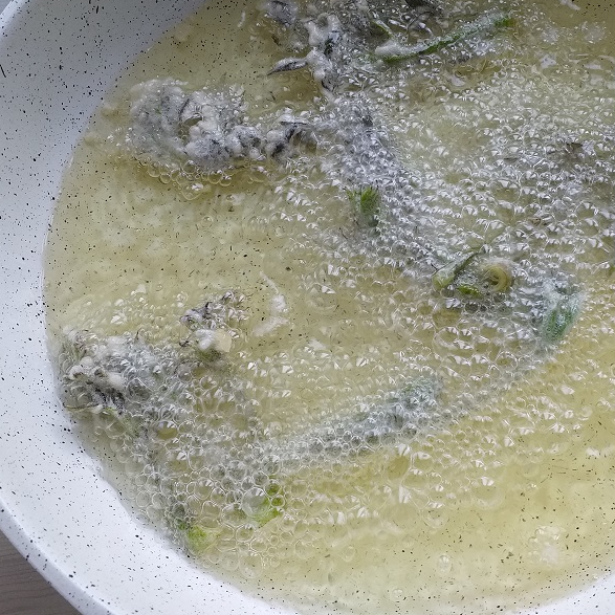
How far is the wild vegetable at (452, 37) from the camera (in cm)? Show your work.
Edges: (377, 56), (511, 18)
Actual size ≈ 5.8 cm
Apparent size = sqrt((511 - 377)^2 + (56 - 18)^2) = 139 px
Focal length ≈ 630 px
Distance from the camera = focal length * actual size / apparent size = 630 * 5.8 / 139 = 26.3 cm
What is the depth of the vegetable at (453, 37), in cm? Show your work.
Edges: (377, 56), (511, 18)
Actual size ≈ 5.8 cm
Apparent size = sqrt((511 - 377)^2 + (56 - 18)^2) = 139 px
Distance from the camera = focal length * actual size / apparent size = 630 * 5.8 / 139 = 26.3 cm
